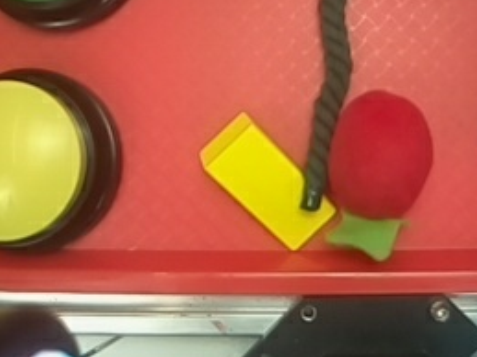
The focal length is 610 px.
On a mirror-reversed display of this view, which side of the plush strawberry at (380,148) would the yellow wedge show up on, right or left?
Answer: right
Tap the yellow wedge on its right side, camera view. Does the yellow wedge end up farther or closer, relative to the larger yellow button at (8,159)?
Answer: closer
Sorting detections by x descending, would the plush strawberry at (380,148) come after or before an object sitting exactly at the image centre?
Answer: before
